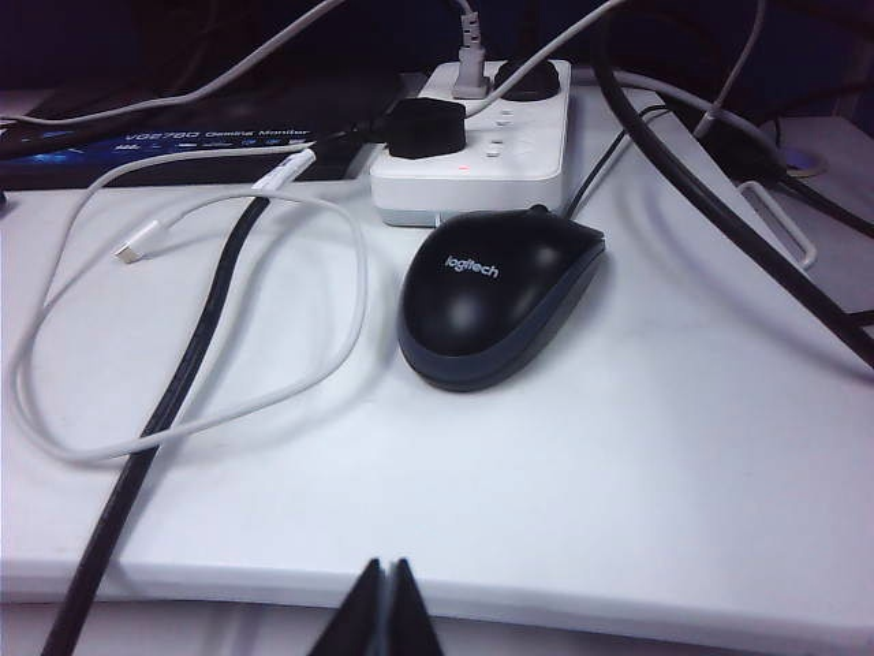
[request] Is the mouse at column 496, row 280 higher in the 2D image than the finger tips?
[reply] Yes.
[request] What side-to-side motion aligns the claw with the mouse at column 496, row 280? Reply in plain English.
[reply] To line the gripper up with the mouse at column 496, row 280, it needs to move 0.9 in to the right.
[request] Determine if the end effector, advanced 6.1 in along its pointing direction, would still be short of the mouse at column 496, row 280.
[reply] no
